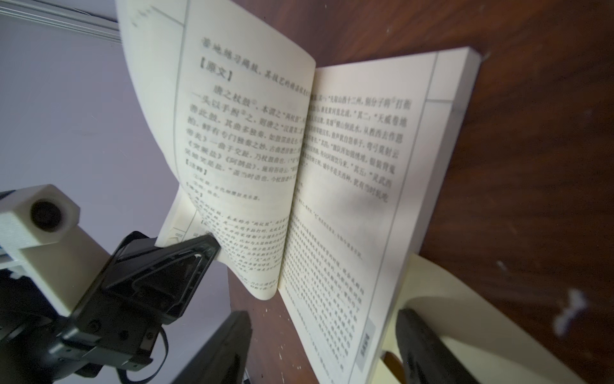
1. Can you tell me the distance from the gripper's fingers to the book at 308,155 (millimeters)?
92 mm
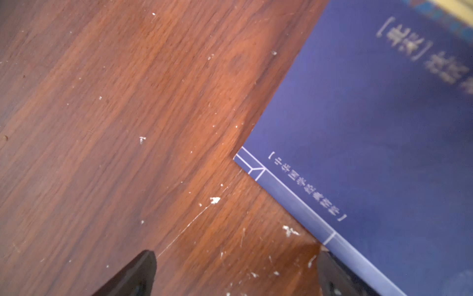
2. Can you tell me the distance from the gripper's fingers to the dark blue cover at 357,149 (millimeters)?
82 mm
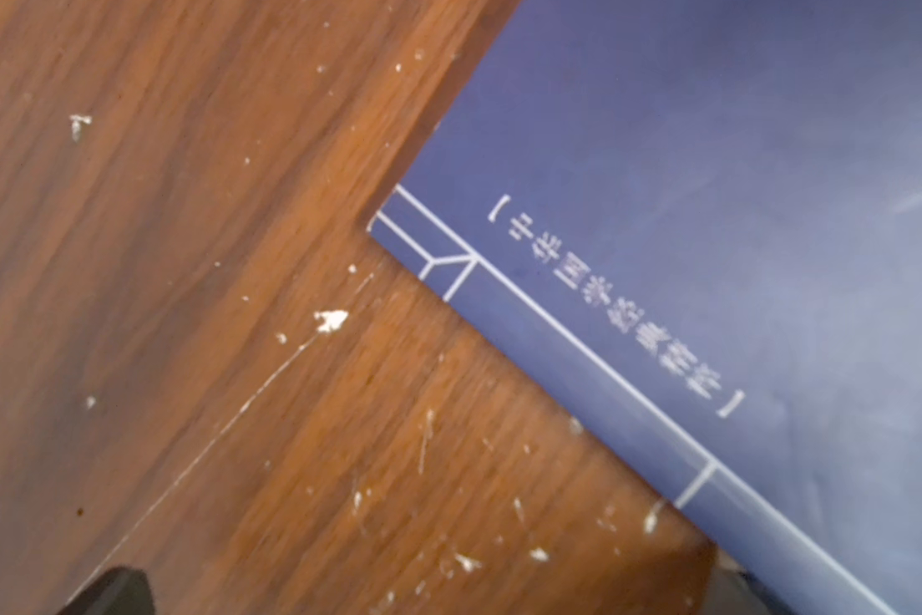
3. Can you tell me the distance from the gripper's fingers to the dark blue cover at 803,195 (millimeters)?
84 mm
